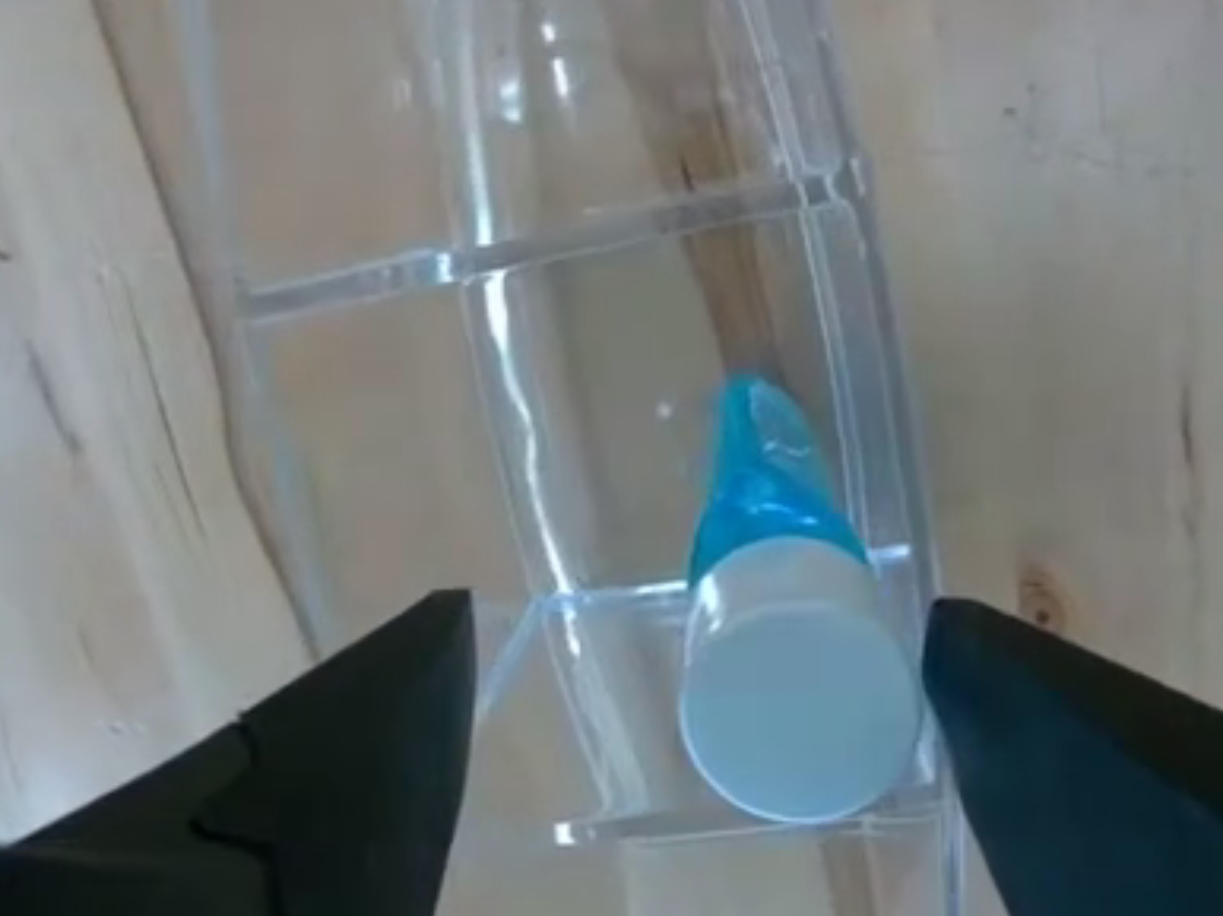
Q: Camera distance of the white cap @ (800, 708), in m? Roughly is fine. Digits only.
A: 0.10
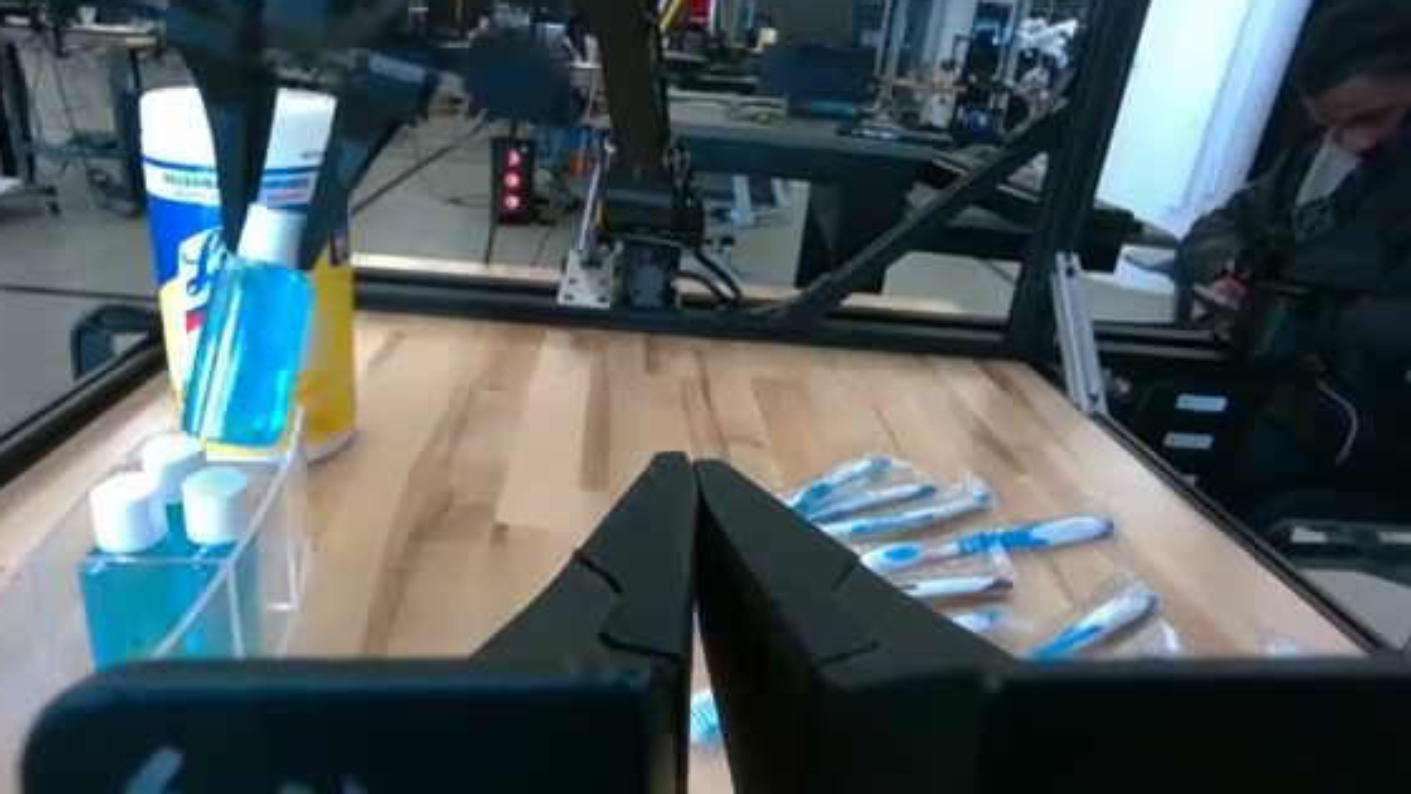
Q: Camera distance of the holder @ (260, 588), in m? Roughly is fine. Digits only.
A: 0.33
